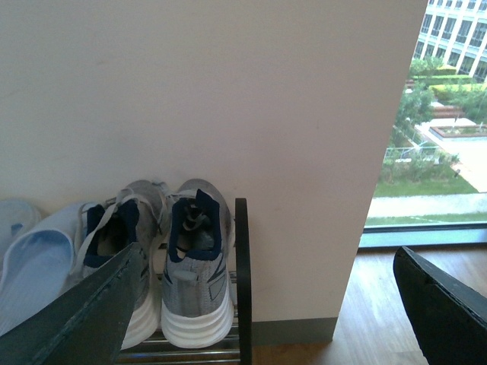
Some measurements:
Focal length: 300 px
left or right of the gripper, the floor sneaker near (196, 319)?
A: right B: left

B

how far in front of the tool tip is the floor sneaker near (196, 319), along the approach
A: 14.5 centimeters B: 7.7 centimeters C: 4.1 centimeters D: 27.2 centimeters

A

wrist cam: the floor sneaker near (196, 319) above or below the jaws' center line, how far
A: 23.4 centimeters up B: 23.4 centimeters down

B

